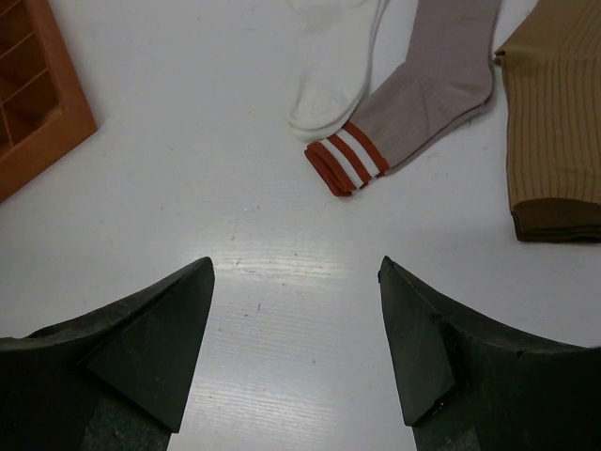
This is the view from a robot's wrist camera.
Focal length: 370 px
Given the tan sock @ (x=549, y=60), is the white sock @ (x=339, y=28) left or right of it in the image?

Left

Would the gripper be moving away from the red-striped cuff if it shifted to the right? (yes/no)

No

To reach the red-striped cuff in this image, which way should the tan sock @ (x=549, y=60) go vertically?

Down

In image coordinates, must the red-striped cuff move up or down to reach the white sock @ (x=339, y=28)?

Up

